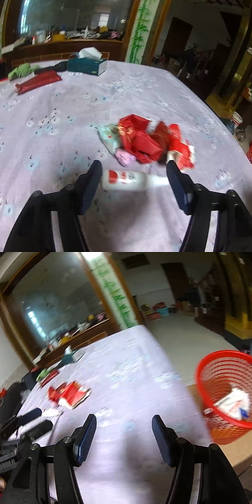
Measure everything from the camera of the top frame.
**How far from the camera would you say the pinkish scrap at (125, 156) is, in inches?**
I'd estimate 7.3 in.

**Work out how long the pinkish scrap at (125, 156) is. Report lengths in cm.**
My estimate is 3.1 cm.

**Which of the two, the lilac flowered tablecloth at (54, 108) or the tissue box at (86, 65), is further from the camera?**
It's the tissue box.

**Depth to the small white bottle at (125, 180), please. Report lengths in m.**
Roughly 0.151 m from the viewpoint.

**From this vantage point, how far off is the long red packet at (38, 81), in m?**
The long red packet at (38, 81) sits about 0.297 m away.

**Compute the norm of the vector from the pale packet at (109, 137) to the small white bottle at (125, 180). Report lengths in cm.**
Best guess: 8.3 cm.

